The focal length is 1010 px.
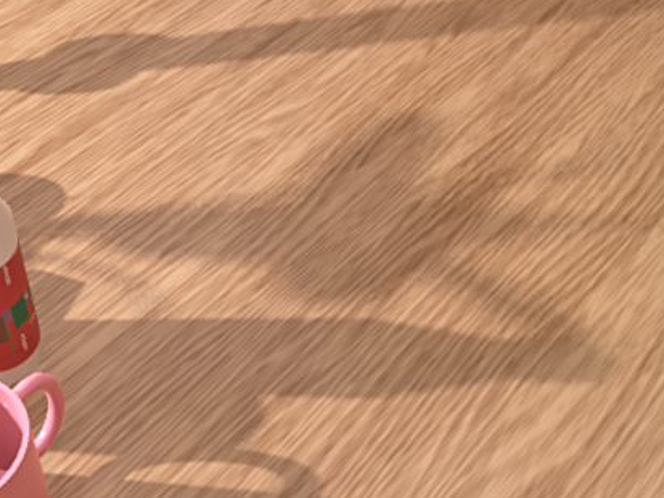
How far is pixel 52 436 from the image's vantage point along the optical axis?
2.019ft

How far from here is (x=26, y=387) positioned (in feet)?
1.869

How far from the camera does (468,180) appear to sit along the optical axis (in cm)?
83.9

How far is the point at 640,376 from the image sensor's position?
71.2 cm

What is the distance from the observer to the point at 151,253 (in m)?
0.766
